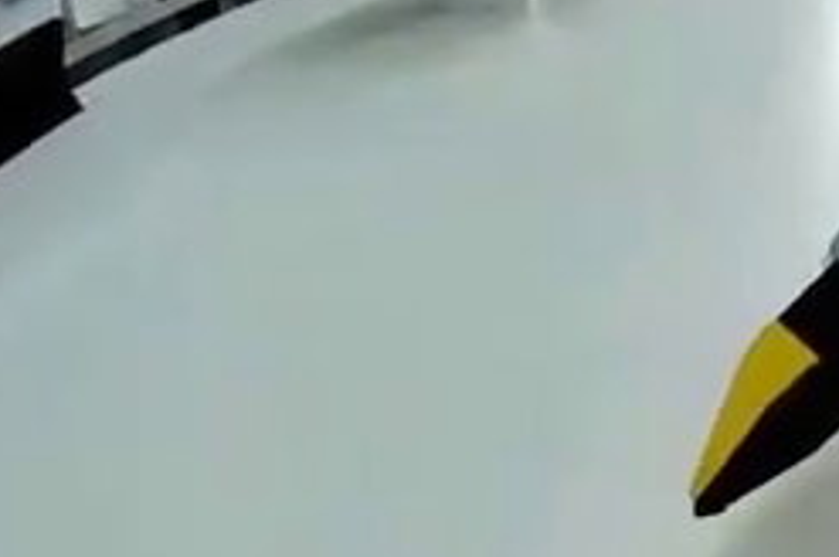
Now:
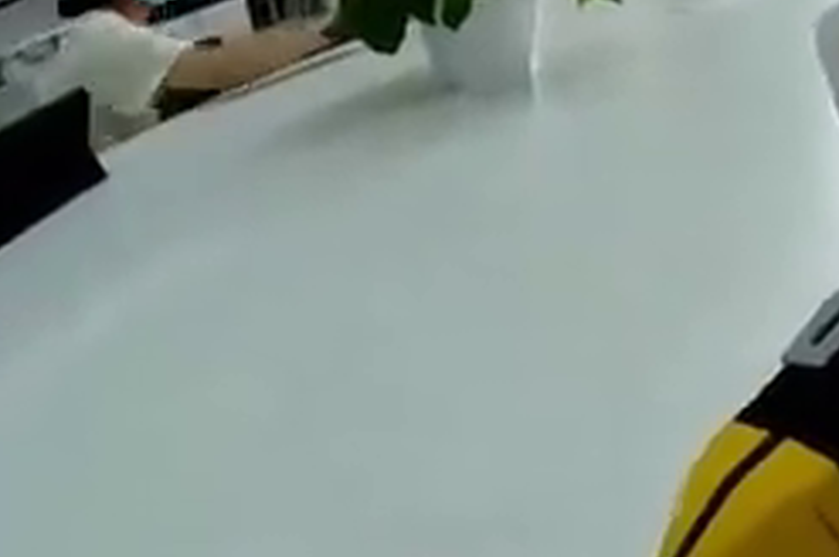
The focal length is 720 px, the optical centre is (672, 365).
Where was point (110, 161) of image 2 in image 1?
[86, 93]
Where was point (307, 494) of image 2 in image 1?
[284, 446]
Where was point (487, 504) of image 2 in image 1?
[490, 458]
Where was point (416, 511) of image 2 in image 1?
[408, 466]
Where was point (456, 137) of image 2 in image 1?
[449, 59]
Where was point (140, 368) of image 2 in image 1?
[105, 307]
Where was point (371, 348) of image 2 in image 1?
[357, 279]
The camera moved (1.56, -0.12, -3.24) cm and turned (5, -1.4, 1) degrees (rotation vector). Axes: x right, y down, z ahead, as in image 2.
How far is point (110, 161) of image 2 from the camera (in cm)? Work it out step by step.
Same point in image 1: (86, 93)
Lens distortion: too large to triangulate
Estimated depth ~ 72.1 cm
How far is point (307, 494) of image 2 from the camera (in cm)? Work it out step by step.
Same point in image 1: (284, 446)
Lens distortion: too large to triangulate
Estimated depth ~ 25.1 cm
